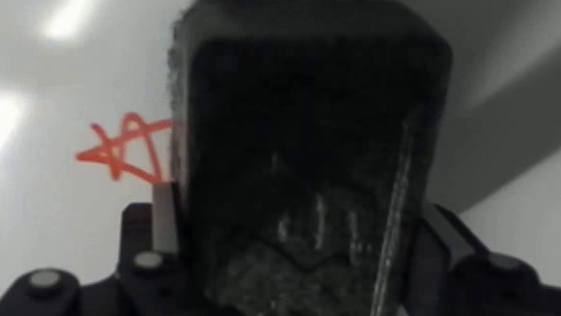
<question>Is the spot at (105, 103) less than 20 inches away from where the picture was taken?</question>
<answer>Yes</answer>
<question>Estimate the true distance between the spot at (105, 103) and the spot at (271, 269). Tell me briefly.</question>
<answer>Close to 2.3 inches.</answer>
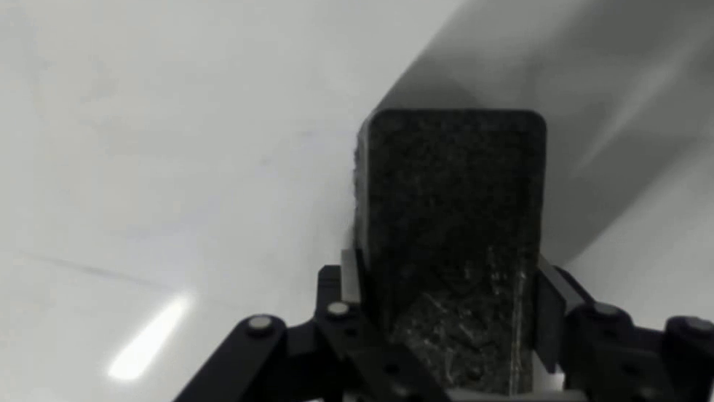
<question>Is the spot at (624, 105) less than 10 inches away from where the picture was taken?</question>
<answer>Yes</answer>
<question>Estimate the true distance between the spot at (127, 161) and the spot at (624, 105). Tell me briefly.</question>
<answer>Close to 6.5 inches.</answer>
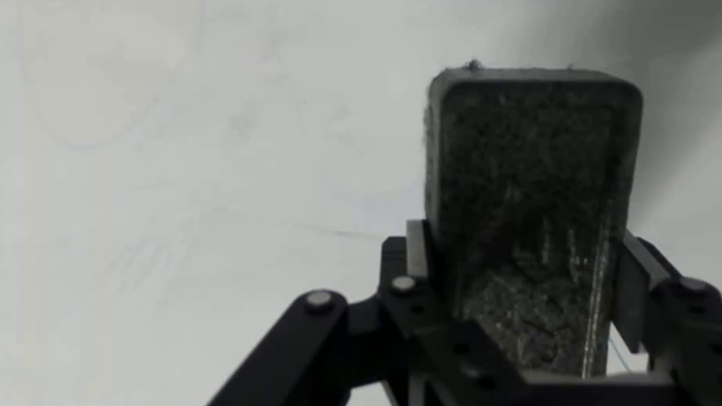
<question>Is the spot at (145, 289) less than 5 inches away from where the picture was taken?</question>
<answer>No</answer>
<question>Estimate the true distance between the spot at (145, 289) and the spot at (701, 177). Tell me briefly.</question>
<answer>Close to 10.7 inches.</answer>
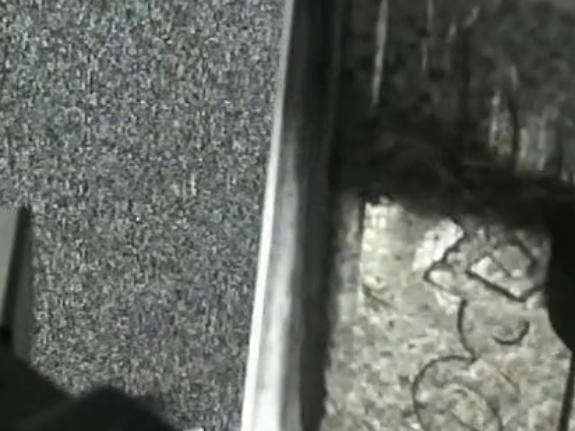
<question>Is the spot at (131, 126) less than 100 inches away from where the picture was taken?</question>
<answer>Yes</answer>
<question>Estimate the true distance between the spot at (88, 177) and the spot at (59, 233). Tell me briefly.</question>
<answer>Close to 2.8 inches.</answer>
